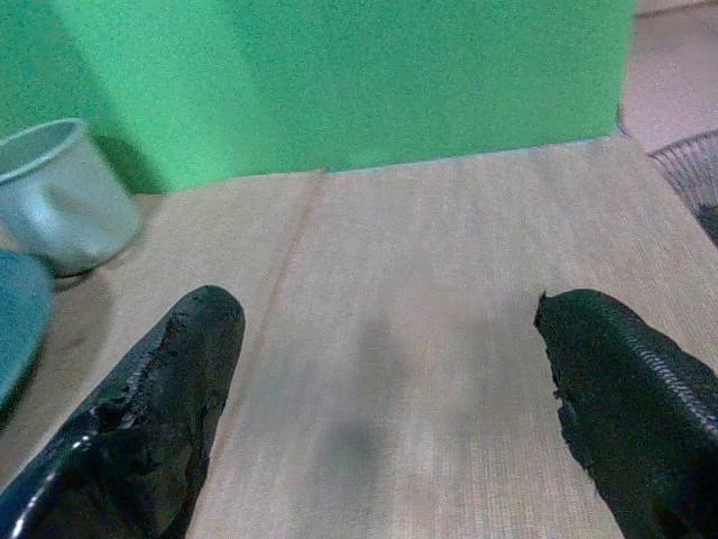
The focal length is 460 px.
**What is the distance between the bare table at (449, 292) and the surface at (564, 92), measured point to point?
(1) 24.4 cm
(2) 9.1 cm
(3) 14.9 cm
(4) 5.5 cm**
(3) 14.9 cm

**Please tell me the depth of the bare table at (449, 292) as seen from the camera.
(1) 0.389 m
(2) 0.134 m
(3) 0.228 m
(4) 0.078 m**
(3) 0.228 m

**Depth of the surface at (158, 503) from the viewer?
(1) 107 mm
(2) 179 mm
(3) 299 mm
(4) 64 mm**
(4) 64 mm

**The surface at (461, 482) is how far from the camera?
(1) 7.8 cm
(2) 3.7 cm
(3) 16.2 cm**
(3) 16.2 cm

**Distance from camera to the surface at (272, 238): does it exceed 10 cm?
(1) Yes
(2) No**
(1) Yes

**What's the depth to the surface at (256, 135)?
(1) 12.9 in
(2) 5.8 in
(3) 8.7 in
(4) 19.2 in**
(1) 12.9 in

